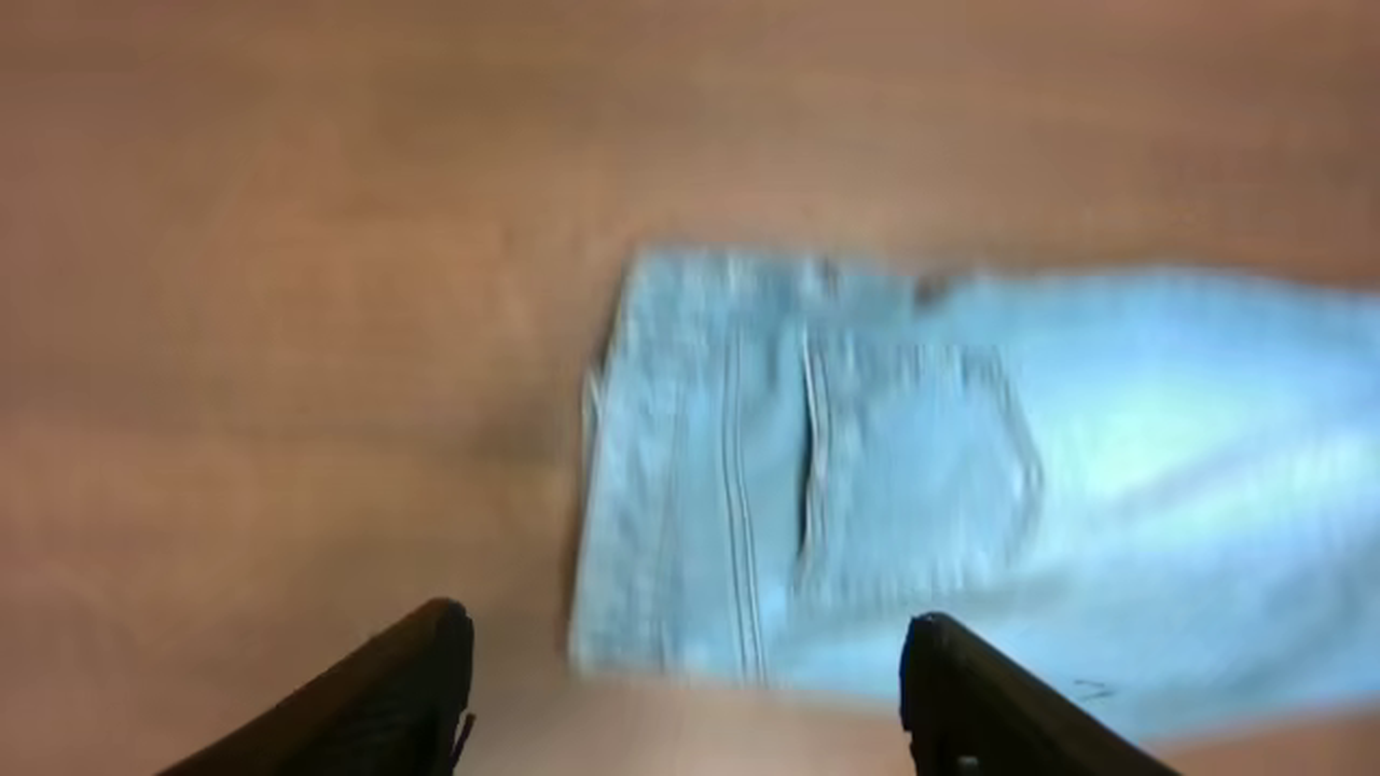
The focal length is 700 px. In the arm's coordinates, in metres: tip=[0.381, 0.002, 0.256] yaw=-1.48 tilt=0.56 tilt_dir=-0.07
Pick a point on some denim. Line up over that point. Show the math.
Denim: pixel (1057, 455)
Going straight down, the gripper lands at: (641, 508)
Error right in the image ≈ 0.210 m
Error up in the image ≈ 0.026 m
Image right, in the arm's axes = (cos(yaw), sin(yaw)) = (cos(-1.48), sin(-1.48)) = (0.091, -0.996)
Image up, in the arm's axes = (-sin(yaw), cos(yaw)) = (0.996, 0.091)
Move = error right × image right + error up × image up = 0.210 × (0.091, -0.996) + 0.026 × (0.996, 0.091) = (0.045, -0.207) m
Goal = tip + move = (0.381, 0.002) + (0.045, -0.207) = (0.426, -0.205) m
Length of the move = √(0.045² + (-0.207)²) = 0.212 m
Lined up before moving (within 0.02 m)? 0.212 ≥ 0.02, so no
